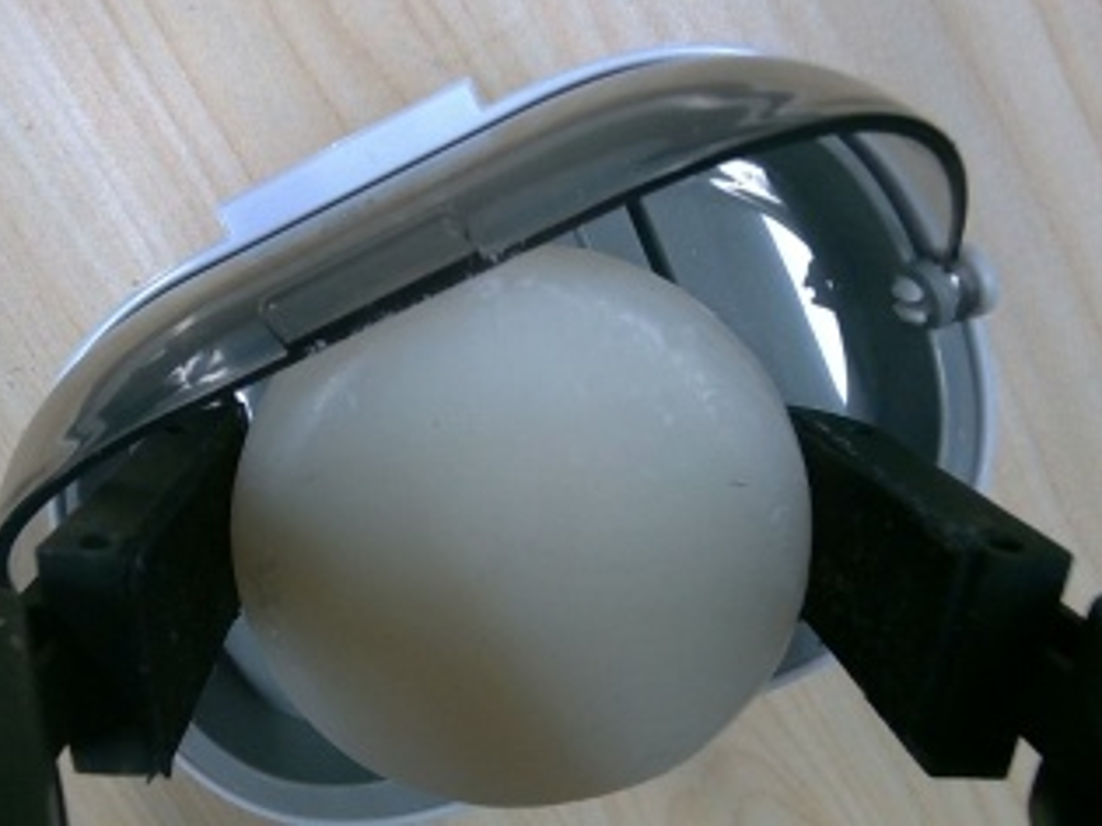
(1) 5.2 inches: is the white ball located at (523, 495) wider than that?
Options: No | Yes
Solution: No
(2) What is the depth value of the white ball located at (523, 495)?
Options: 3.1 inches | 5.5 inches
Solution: 3.1 inches
